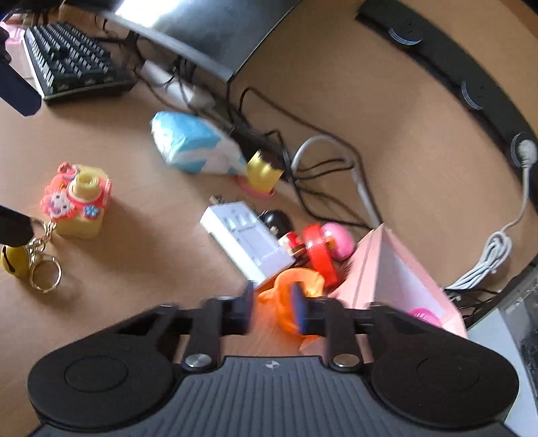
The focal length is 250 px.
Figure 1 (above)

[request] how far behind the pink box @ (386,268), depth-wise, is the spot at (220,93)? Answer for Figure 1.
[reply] approx. 12.4 cm
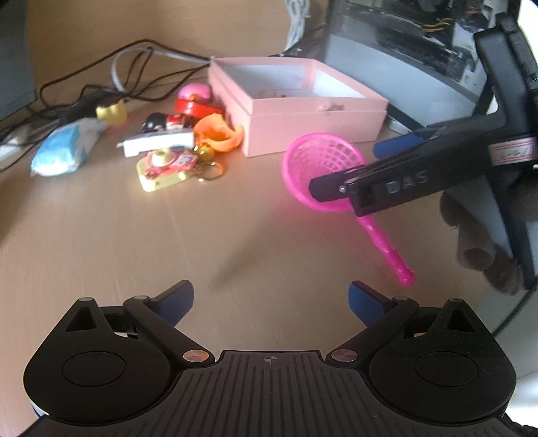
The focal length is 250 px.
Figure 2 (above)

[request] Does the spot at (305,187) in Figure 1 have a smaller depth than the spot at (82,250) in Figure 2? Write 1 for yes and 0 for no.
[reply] 0
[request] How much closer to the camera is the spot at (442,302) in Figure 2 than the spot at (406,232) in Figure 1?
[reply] 21.5 cm
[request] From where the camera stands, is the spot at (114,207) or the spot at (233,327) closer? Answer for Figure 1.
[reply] the spot at (233,327)
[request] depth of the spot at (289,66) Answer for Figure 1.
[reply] approx. 37.0 cm
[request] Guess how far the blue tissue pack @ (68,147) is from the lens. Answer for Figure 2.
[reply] approx. 19.3 cm
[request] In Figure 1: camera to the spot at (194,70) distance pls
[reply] approx. 39.4 cm
